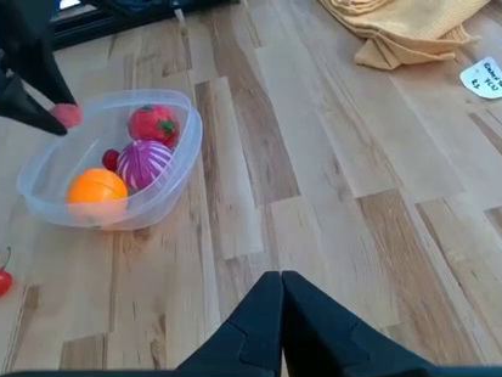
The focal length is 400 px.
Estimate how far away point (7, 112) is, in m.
0.266
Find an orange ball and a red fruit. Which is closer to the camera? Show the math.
Orange ball: at (97, 187), depth ≈ 34.8 cm
Red fruit: at (154, 125), depth ≈ 39.7 cm
Compare the depths: 34.8 < 39.7
Answer: orange ball
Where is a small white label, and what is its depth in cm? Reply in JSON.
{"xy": [484, 78], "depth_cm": 41.4}
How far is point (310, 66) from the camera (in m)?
0.493
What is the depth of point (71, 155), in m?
0.447
